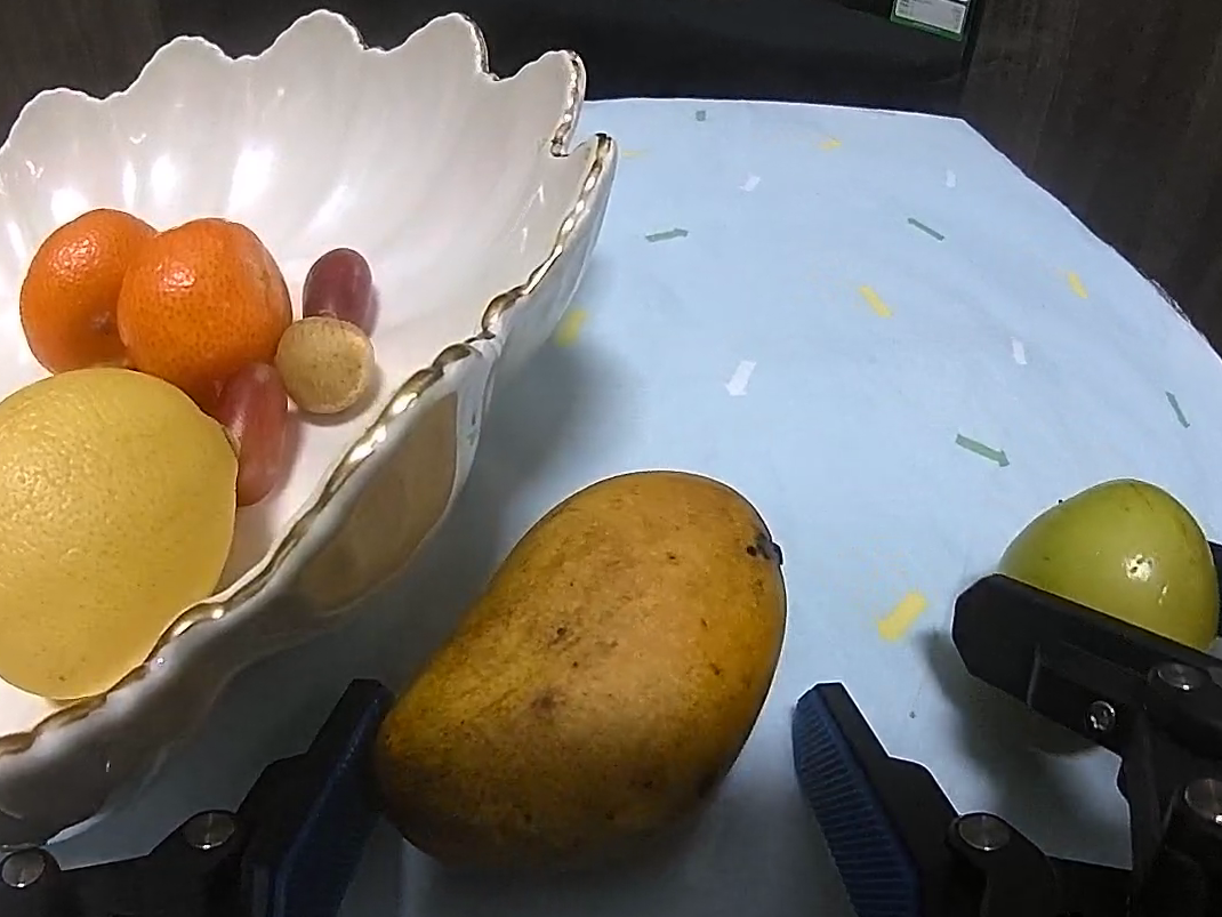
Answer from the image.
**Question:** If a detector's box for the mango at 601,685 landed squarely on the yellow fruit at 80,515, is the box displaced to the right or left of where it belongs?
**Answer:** left

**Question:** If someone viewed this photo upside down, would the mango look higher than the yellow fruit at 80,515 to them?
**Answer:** yes

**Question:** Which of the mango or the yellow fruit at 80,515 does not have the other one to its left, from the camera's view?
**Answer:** the yellow fruit

